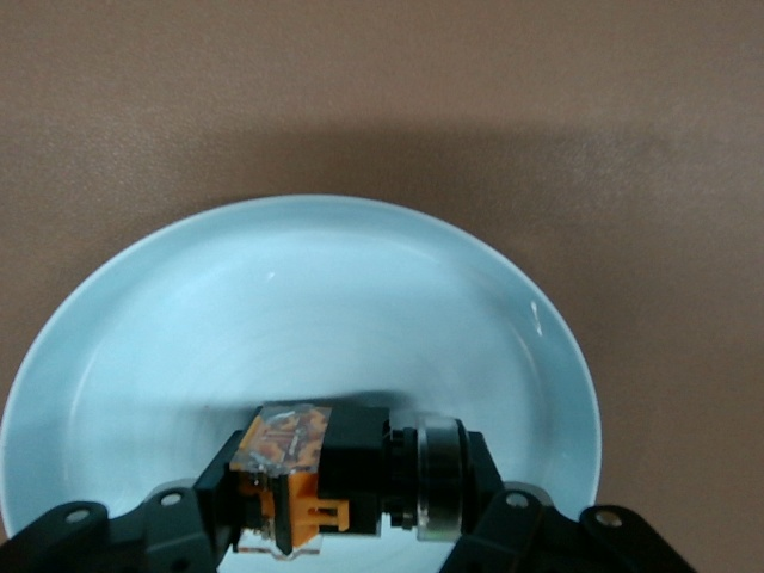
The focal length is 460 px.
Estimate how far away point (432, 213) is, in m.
0.150
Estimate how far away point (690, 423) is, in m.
0.180
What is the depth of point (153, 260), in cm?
13.0
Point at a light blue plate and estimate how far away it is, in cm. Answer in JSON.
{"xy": [258, 301], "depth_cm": 14.4}
